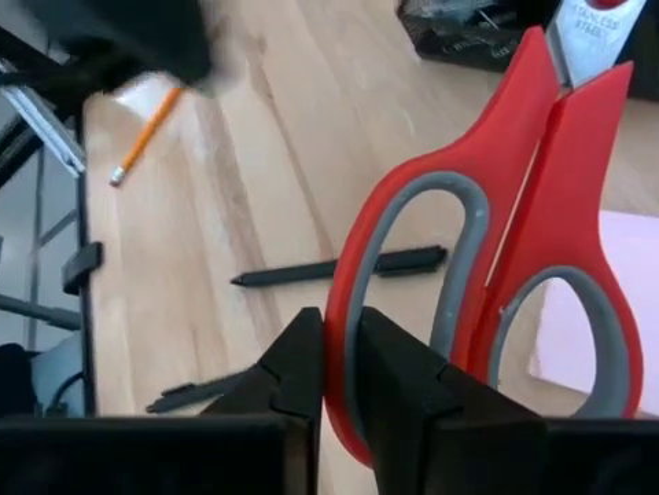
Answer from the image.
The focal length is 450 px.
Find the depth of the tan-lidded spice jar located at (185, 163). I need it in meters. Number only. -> not in view
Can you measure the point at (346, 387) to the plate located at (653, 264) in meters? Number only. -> no plate visible
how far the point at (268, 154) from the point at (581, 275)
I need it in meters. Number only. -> 0.243
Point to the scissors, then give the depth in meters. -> (496, 261), 0.106 m
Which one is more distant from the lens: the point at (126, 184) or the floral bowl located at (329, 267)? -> not in view
